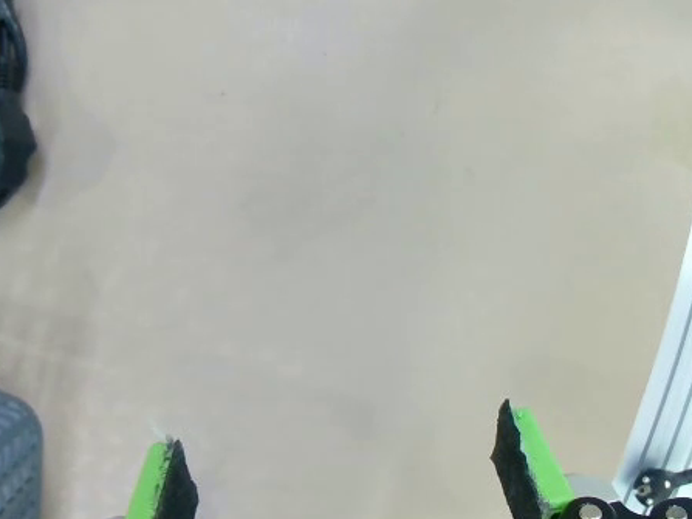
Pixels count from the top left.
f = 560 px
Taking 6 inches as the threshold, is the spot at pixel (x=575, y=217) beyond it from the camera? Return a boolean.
True
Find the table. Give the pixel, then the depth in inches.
(x=366, y=228), 10.1 inches
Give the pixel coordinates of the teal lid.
I can't see the teal lid here.
